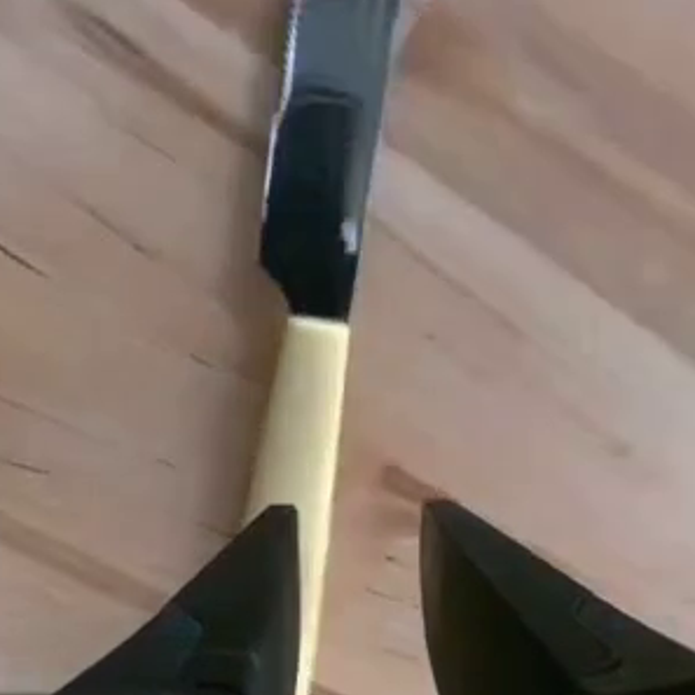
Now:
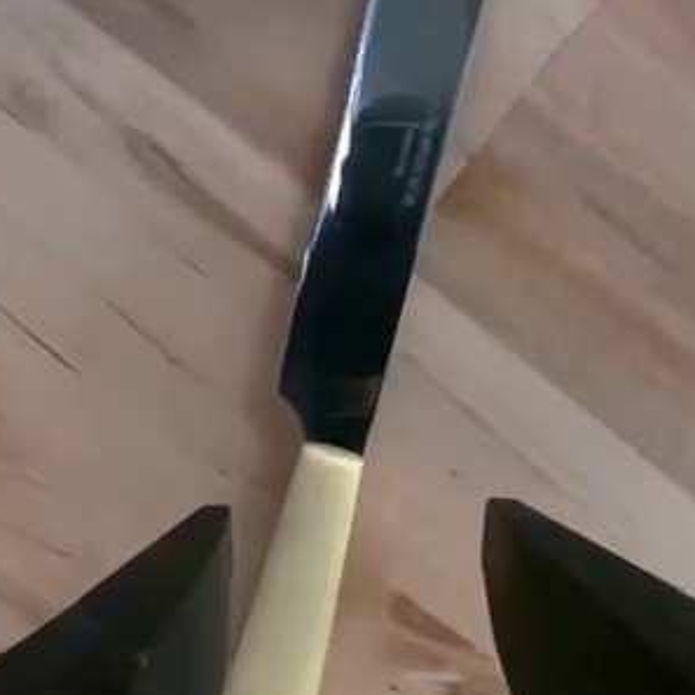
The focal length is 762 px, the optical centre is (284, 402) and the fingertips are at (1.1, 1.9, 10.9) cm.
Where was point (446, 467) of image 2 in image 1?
[425, 331]
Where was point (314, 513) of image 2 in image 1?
[307, 387]
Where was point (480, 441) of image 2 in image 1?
[457, 303]
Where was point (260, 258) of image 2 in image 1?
[223, 135]
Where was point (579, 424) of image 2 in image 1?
[545, 277]
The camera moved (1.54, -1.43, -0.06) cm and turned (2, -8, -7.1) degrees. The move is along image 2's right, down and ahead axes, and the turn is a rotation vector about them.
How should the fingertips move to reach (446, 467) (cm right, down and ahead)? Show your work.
In image 1: (425, 331)
Lens distortion: small
With the camera's turn undone = (425, 331) rotated by (-2, 8, 7.1) degrees = (544, 381)
Shift in x = 544 − 446 = 98 px
Pixels from centre = 544 − 284 = 260 px
Depth = (focal length × move right − pixels from centre × move ahead) / shift = (762 × 1.54 − 260 × (-0.06)) / 98 = (1173.48 − (-15.6)) / 98 = 1189.08 / 98 = 12.1 cm
Right of the camera = (x − centre x) × depth / focal length = (446 − 284) × 12.1 / 762 = 2.6 cm
Down from the camera = (y − centre y) × depth / focal length = (467 − 402) × 12.1 / 762 = 1.0 cm
From the fingertips = (right, down, depth) − fingertips = (2.6, 1.0, 12.1) − (1.1, 1.9, 10.9) = (1.5, -0.9, 1.2) cm
Would closing now pinch that exact spot? maybe
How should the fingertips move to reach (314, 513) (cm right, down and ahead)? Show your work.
In image 1: (307, 387)
Lens distortion: small
With the camera's turn undone = (307, 387) rotated by (-2, 8, 7.1) degrees = (414, 423)
Shift in x = 414 − 314 = 100 px
Pixels from centre = 414 − 284 = 130 px
Depth = (focal length × move right − pixels from centre × move ahead) / shift = (762 × 1.54 − 130 × (-0.06)) / 100 = (1173.48 − (-7.8)) / 100 = 1181.28 / 100 = 11.8 cm
Right of the camera = (x − centre x) × depth / focal length = (314 − 284) × 11.8 / 762 = 0.5 cm
Down from the camera = (y − centre y) × depth / focal length = (513 − 402) × 11.8 / 762 = 1.7 cm
From the fingertips = (right, down, depth) − fingertips = (0.5, 1.7, 11.8) − (1.1, 1.9, 10.9) = (-0.6, -0.2, 0.9) cm
Would closing now pinch that exact spot? maybe
